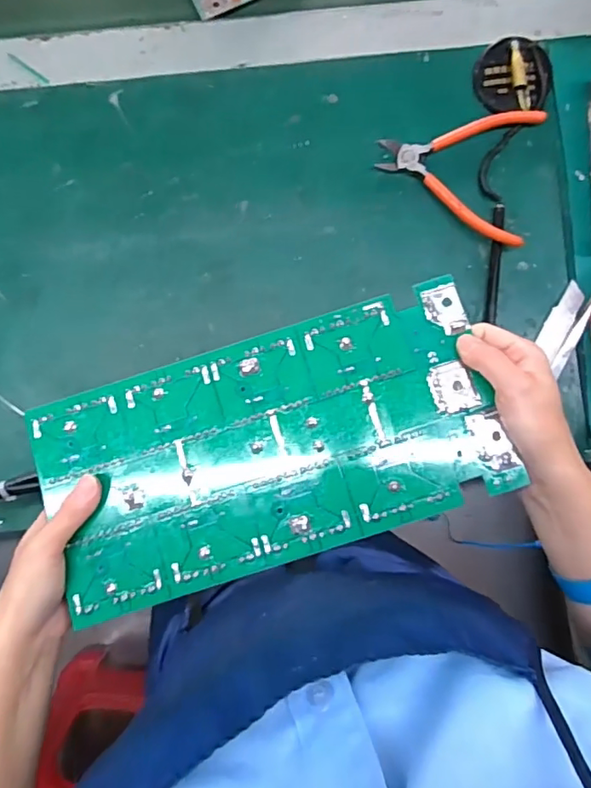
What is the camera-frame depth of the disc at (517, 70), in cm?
49.4
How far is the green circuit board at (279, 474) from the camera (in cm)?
33.8
